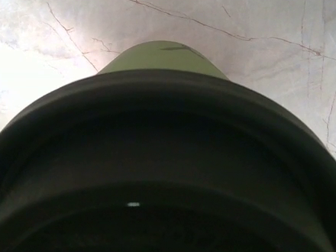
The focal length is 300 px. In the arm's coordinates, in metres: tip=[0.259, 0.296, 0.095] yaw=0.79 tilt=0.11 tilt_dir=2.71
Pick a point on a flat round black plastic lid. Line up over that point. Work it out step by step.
Flat round black plastic lid: at (163, 167)
Spot straight below the gripper: (153, 110)
Gap right in the image ≈ 0.004 m
Gap up in the image ≈ 0.039 m (measured in the arm's xy plane; from this camera angle, the point appears below the landing spot)
Image right, in the arm's axes = (cos(yaw), sin(yaw)) = (cos(0.79), sin(0.79)) = (0.704, 0.710)
Image up, in the arm's axes = (-sin(yaw), cos(yaw)) = (-0.710, 0.704)
Move = gap right × image right + gap up × image up = 0.004 × (0.704, 0.710) + 0.039 × (-0.710, 0.704) = (-0.025, 0.030) m
Target = tip + move = (0.259, 0.296) + (-0.025, 0.030) = (0.234, 0.326) m
Length of the move = √((-0.025)² + 0.030²) = 0.039 m
Already lined up (within 0.02 m)? 0.039 ≥ 0.02, so no
